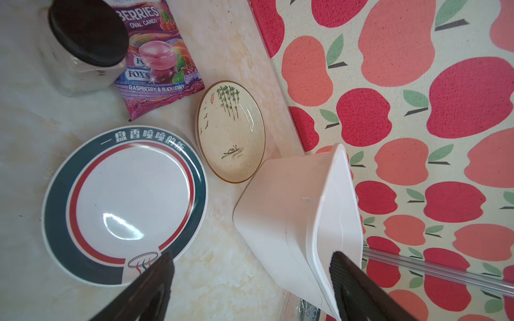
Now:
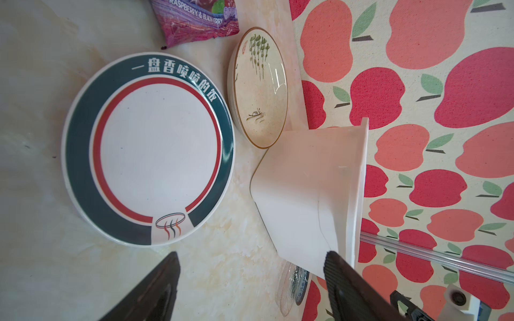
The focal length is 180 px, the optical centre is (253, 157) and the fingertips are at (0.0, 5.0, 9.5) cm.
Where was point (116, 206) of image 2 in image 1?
[90, 253]
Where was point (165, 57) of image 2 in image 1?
[130, 128]
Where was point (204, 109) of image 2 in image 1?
[172, 160]
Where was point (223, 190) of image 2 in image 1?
[196, 227]
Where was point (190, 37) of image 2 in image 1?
[154, 106]
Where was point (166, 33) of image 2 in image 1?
[130, 110]
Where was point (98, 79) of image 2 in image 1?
[73, 156]
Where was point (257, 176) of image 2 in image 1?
[239, 208]
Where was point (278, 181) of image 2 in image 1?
[255, 212]
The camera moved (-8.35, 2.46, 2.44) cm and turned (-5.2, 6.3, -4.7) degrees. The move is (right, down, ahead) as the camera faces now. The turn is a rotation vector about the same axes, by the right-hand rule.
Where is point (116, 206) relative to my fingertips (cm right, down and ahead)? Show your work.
Same point in image 1: (90, 253)
Lens distortion: small
Corrected for the turn = (90, 253) rotated by (5.2, -6.3, 4.7) degrees = (51, 227)
Disparity in x = 51 - 116 = -65 px
Pixels from centre = 51 - 253 = -202 px
Depth = (focal length * move right - pixels from centre * move ahead) / disparity = (180 * (-8.35) - (-202) * 2.44) / (-65) = (-1503 - (-492.88)) / (-65) = -1010.12 / (-65) = 15.5 cm
Right of the camera ~ -11.8 cm
Down from the camera ~ 4.0 cm
From the fingertips = (right, down, depth) - fingertips = (-11.8, 4.0, 15.5) - (0.0, 5.0, 9.5) = (-11.8, -1.0, 6.0) cm
Is that point where the fingertips would close? no
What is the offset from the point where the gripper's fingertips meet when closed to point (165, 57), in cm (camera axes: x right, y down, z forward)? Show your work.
Same point in image 1: (130, 128)
Lens distortion: small
Corrected for the turn = (130, 128) rotated by (5.2, -6.3, 4.7) degrees = (99, 95)
Disparity in x = 99 - 165 = -66 px
Pixels from centre = 99 - 253 = -154 px
Depth = (focal length * move right - pixels from centre * move ahead) / disparity = (180 * (-8.35) - (-154) * 2.44) / (-66) = (-1503 - (-375.76)) / (-66) = -1127.24 / (-66) = 17.1 cm
Right of the camera ~ -8.3 cm
Down from the camera ~ -9.0 cm
From the fingertips = (right, down, depth) - fingertips = (-8.3, -9.0, 17.1) - (0.0, 5.0, 9.5) = (-8.3, -14.0, 7.6) cm
Is that point where the fingertips would close? no
